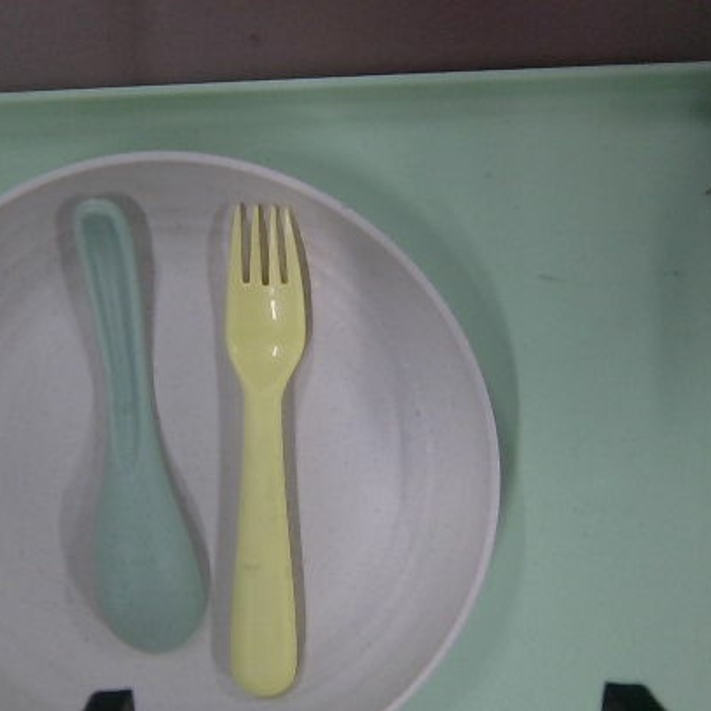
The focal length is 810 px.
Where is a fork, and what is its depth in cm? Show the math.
Pixel: (268, 313)
Edge pixels: (266, 208), (266, 696)
Size in the image = 696 − 208 = 488 px
Actual size ≈ 16.2 cm
Distance from the camera = focal length × actual size ÷ size in the image = 810 × 16.2 ÷ 488 = 26.9 cm
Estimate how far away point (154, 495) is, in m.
0.266
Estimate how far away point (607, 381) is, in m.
0.271
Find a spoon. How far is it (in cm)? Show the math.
Pixel: (151, 580)
Edge pixels: (113, 202), (157, 651)
Size in the image = √((157 − 113)² + (651 − 202)²) = 451 px
Actual size ≈ 14.9 cm
Distance from the camera = focal length × actual size ÷ size in the image = 810 × 14.9 ÷ 451 = 26.8 cm
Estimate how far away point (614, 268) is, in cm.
26.6
